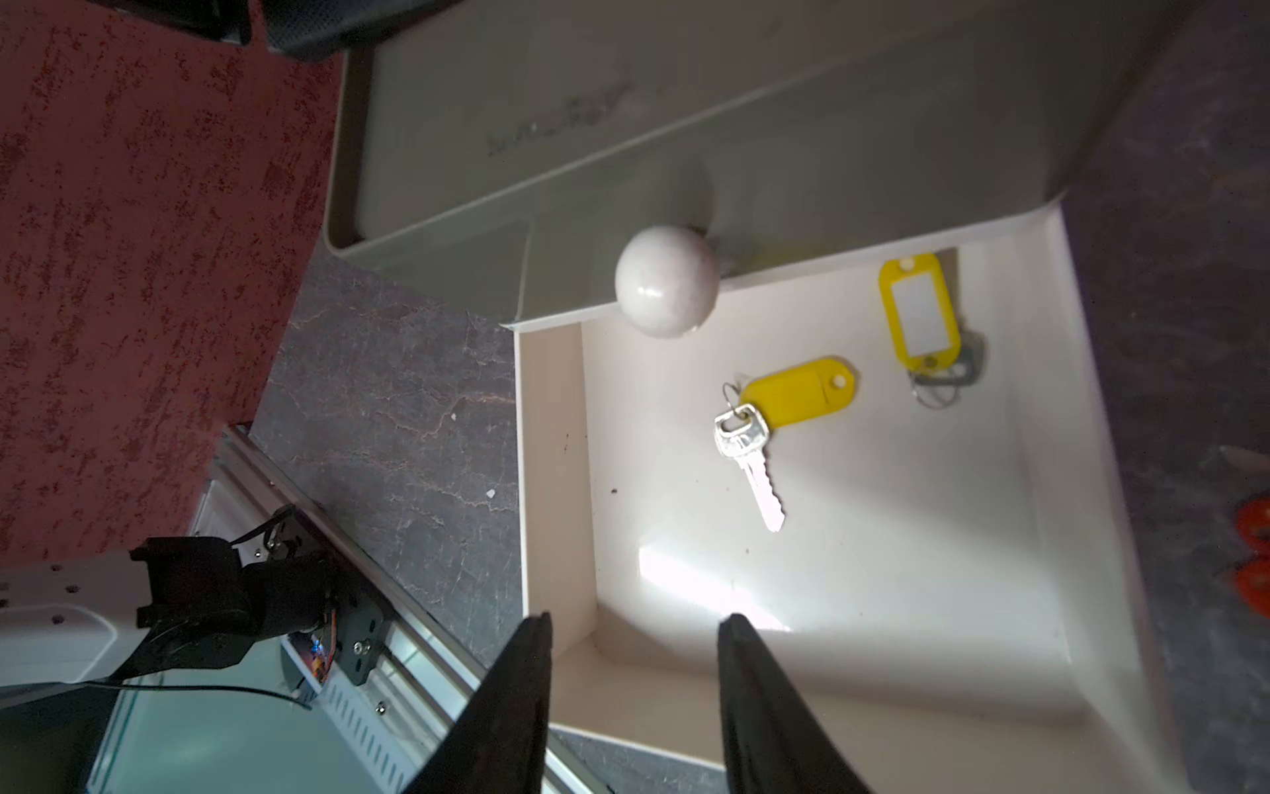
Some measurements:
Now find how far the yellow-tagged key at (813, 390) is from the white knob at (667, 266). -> About 11.2 centimetres, straight-line.
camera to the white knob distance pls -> It's roughly 11.3 centimetres from the lens.
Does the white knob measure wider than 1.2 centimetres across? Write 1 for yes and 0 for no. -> 1
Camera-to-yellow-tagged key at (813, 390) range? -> It's roughly 19.5 centimetres from the lens.
